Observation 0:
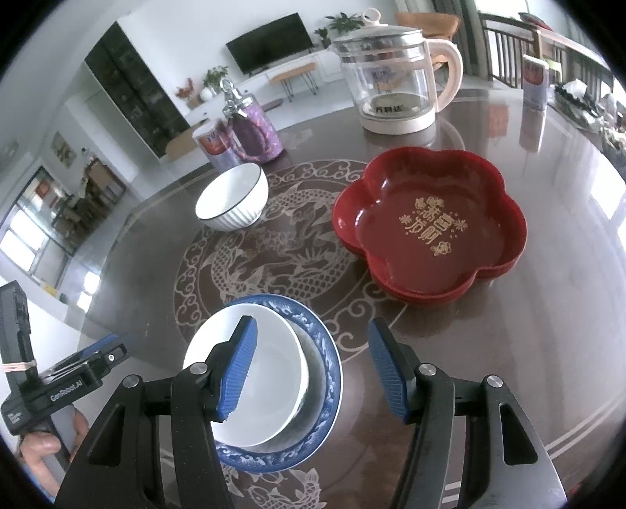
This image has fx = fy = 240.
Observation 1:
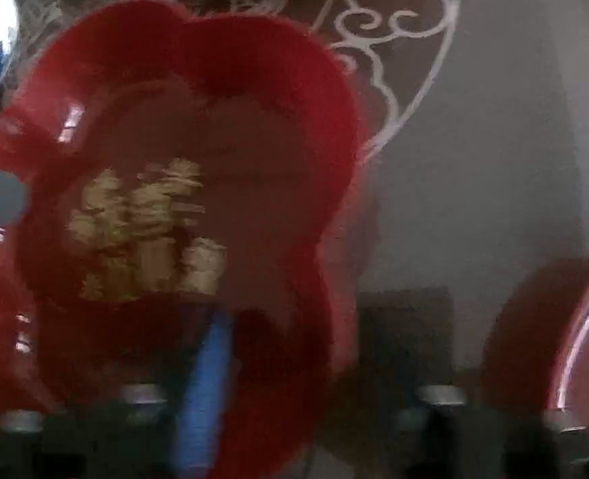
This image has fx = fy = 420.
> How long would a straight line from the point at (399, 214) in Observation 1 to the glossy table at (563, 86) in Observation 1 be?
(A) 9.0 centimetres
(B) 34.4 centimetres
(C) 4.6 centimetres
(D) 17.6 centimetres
A
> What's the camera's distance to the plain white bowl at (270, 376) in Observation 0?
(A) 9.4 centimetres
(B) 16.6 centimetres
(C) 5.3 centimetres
B
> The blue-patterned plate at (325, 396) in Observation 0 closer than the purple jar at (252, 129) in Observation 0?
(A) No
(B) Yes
B
